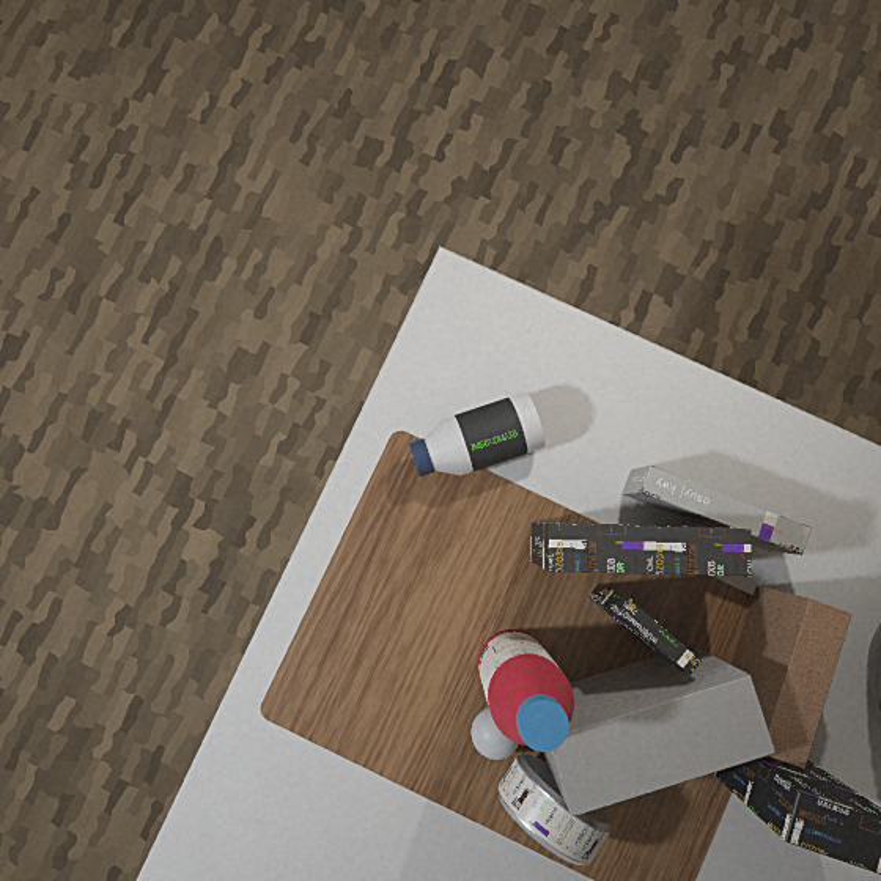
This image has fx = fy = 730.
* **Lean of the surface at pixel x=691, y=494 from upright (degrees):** 90
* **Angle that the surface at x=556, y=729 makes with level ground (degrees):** 0
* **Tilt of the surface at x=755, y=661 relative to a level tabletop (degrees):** 90
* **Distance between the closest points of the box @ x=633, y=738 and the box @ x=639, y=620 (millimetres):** 7
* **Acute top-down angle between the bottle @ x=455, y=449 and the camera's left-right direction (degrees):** 19
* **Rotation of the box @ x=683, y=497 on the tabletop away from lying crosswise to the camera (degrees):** 21
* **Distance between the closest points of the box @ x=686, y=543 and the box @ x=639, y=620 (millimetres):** 17
